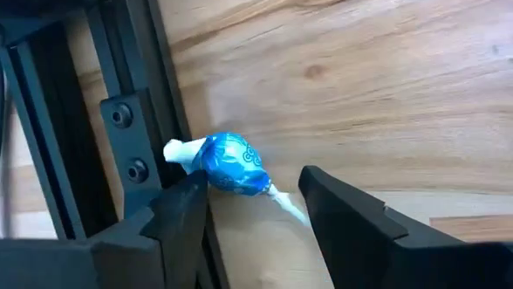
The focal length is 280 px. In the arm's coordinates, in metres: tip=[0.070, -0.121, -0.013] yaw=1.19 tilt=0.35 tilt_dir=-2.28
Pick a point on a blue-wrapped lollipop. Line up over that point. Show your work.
Blue-wrapped lollipop: pixel (221, 154)
Where the gripper would land: (261, 183)
Error right in the picture ≈ -0.011 m
Error up in the picture ≈ 0.015 m
Picture right, in the arm's axes = (cos(yaw), sin(yaw)) = (cos(1.19), sin(1.19)) = (0.372, 0.928)
Picture up, in the arm's axes = (-sin(yaw), cos(yaw)) = (-0.928, 0.372)
Move = error right · picture right + error up · picture up = -0.011 · (0.372, 0.928) + 0.015 · (-0.928, 0.372) = (-0.018, -0.005) m
Goal = tip + move = (0.070, -0.121) + (-0.018, -0.005) = (0.052, -0.126) m
Length of the move = √((-0.018)² + (-0.005)²) = 0.019 m
Already lined up (within 0.02 m)? 0.019 < 0.02, so yes
